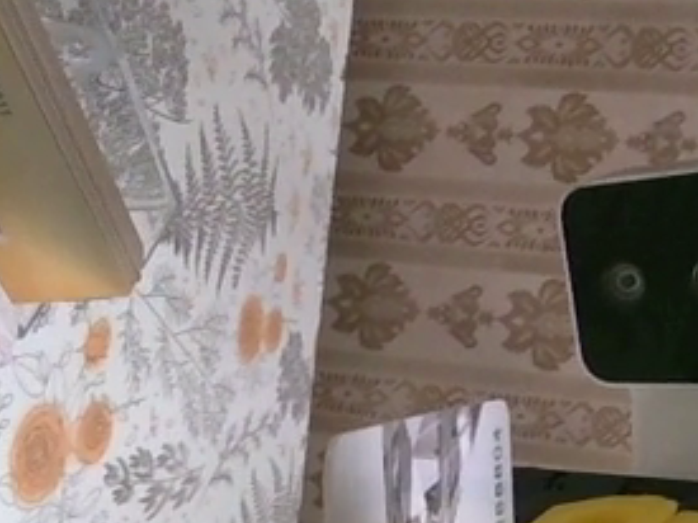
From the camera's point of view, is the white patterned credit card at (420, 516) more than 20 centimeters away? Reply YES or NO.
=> NO
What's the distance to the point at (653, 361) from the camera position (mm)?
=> about 190 millimeters
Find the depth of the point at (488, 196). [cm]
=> about 76.5 centimeters
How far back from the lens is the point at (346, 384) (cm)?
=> about 78.2 centimeters
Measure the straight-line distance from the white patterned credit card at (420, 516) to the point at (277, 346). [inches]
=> about 21.5 inches
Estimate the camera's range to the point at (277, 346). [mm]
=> about 637 millimeters
